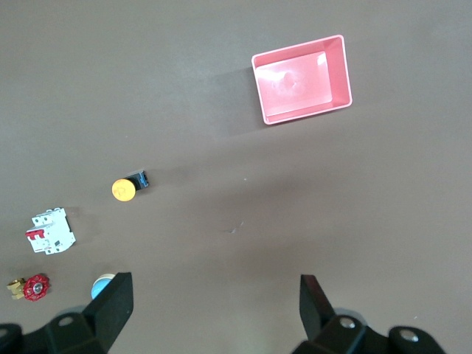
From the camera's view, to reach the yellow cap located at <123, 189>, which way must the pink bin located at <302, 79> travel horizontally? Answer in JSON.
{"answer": "left"}

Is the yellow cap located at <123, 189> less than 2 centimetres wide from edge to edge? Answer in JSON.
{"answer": false}

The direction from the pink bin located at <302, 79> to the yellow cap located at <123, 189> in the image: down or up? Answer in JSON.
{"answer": "down"}

